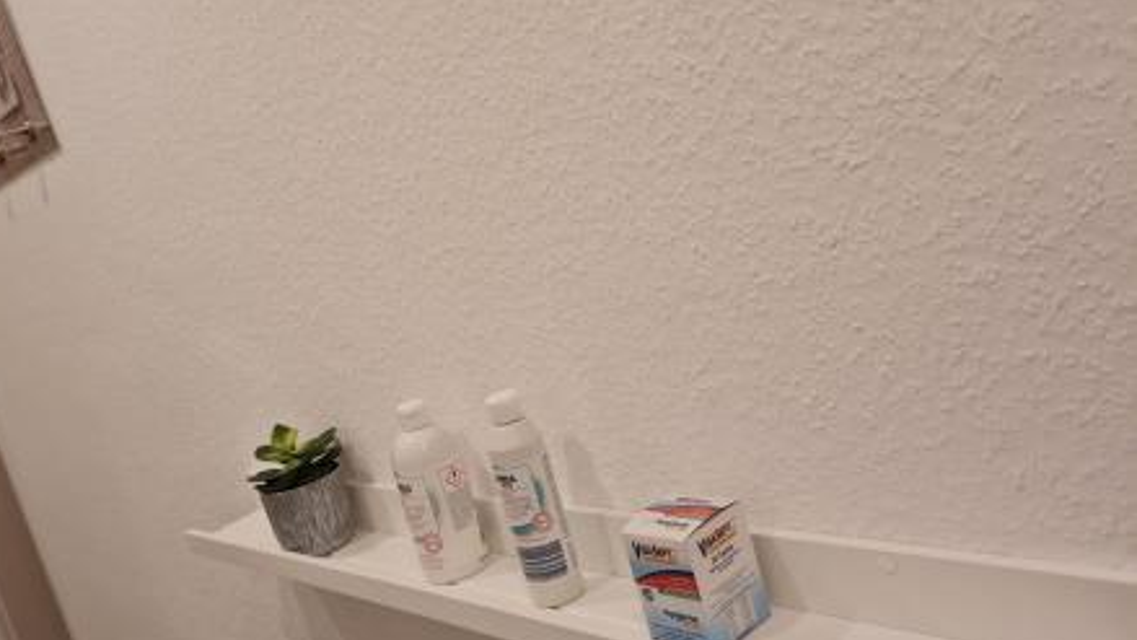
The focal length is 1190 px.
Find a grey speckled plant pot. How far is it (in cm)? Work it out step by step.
Location: (312, 516)
Edges: (270, 522), (353, 509)
Span in pixels = √((353 − 270)² + (522 − 509)²) = 84 px
Real span ≈ 8.7 cm
Distance from the camera = focal length × real span ÷ span in pixels = 1190 × 8.7 ÷ 84 = 123.2 cm
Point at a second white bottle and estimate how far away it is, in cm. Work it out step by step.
Location: (436, 496)
Edges: (413, 400), (459, 579)
Span in pixels = √((459 − 413)² + (579 − 400)²) = 185 px
Real span ≈ 16.8 cm
Distance from the camera = focal length × real span ÷ span in pixels = 1190 × 16.8 ÷ 185 = 108.1 cm
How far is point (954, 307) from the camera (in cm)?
78.6
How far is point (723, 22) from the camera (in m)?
0.83
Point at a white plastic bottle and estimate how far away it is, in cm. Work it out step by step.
Location: (532, 503)
Edges: (498, 392), (560, 605)
Span in pixels = √((560 − 498)² + (605 − 392)²) = 222 px
Real span ≈ 18.3 cm
Distance from the camera = focal length × real span ÷ span in pixels = 1190 × 18.3 ÷ 222 = 98.1 cm
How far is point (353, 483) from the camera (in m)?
1.31
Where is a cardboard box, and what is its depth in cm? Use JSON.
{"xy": [697, 573], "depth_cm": 85.9}
